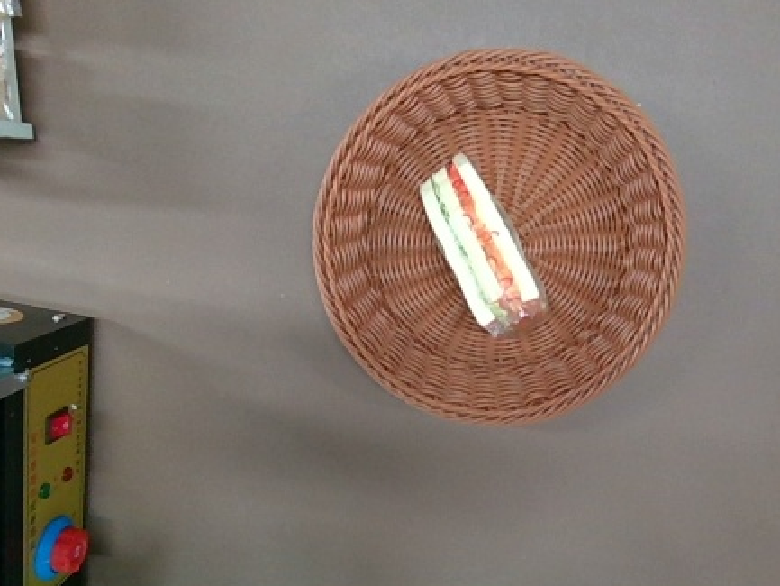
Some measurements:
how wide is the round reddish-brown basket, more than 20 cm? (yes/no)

yes

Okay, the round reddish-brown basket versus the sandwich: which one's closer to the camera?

the sandwich

